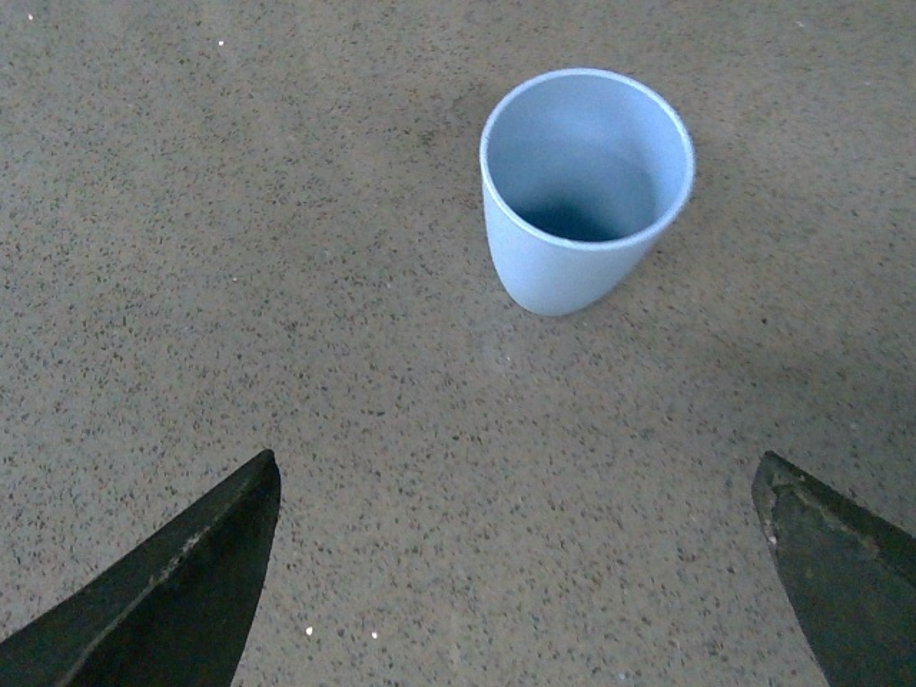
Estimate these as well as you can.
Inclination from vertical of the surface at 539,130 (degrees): 7
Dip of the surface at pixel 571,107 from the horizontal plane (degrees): 84
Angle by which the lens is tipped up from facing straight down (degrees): 20
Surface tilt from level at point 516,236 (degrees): 85
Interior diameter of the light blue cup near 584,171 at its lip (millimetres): 75
